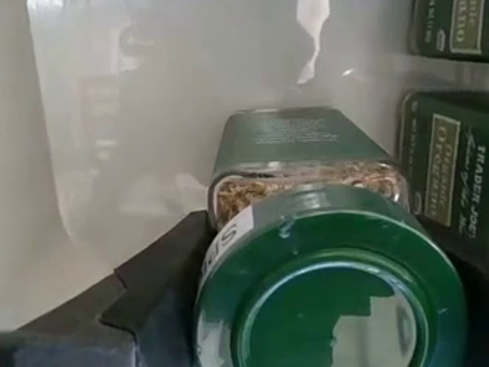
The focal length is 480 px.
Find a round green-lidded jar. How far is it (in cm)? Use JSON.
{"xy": [329, 310], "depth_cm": 7.5}
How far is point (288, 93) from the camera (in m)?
0.176
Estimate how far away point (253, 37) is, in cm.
17.1
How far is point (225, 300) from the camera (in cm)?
7.4
